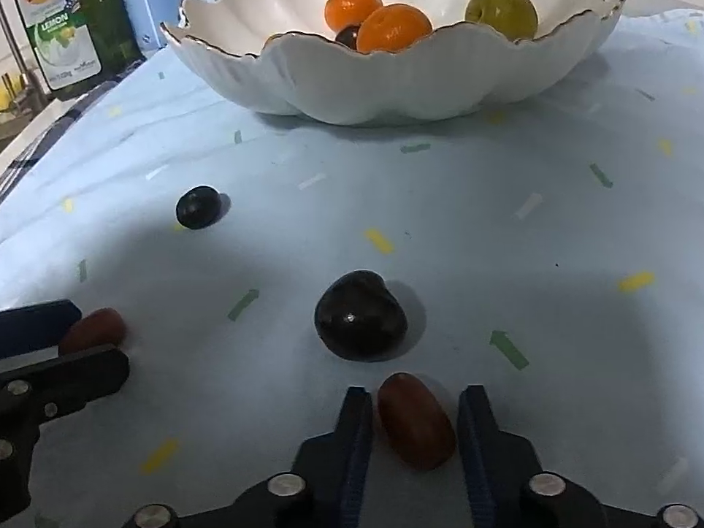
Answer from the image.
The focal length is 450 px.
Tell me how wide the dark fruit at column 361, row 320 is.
The dark fruit at column 361, row 320: about 0.025 m.

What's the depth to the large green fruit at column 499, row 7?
0.240 m, roughly.

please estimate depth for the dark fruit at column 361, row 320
The camera is 0.129 m from the dark fruit at column 361, row 320.

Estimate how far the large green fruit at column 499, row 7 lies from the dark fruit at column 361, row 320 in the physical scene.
I get 0.223 m.

